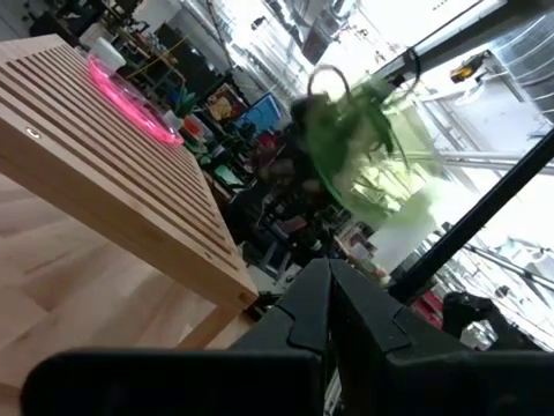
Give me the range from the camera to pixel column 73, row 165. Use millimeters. 233 mm
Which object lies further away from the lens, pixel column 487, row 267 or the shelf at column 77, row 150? pixel column 487, row 267
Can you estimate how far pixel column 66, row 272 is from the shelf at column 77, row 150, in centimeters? 24.9 cm
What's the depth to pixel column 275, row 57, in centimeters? 509.2 cm
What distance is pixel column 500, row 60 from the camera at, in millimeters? 2490 mm
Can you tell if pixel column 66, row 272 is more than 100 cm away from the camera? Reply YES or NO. NO
